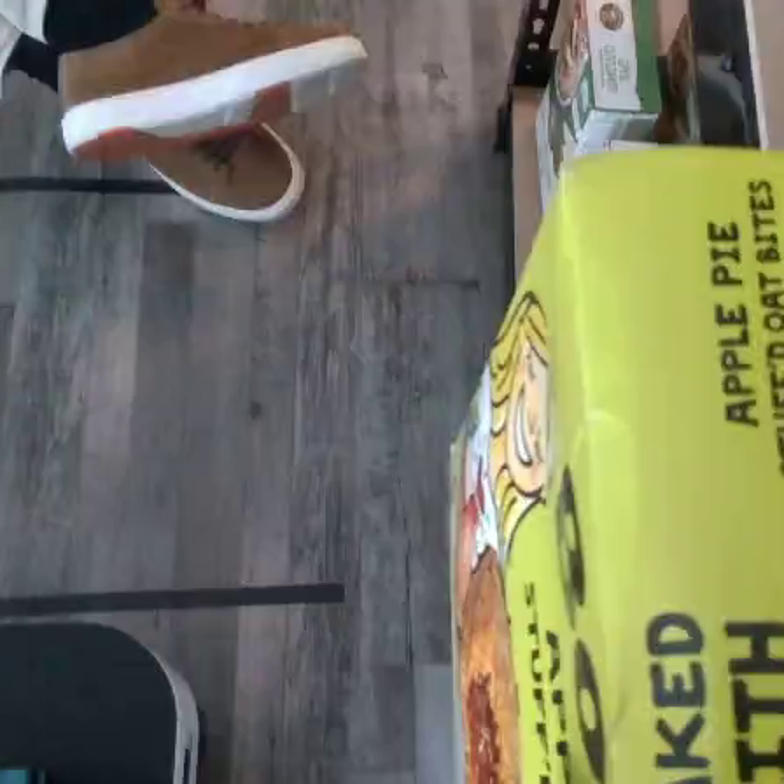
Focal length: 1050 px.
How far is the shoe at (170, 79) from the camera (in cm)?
103.2
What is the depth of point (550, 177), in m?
1.089
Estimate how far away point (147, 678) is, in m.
0.695
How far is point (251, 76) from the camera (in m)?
1.031
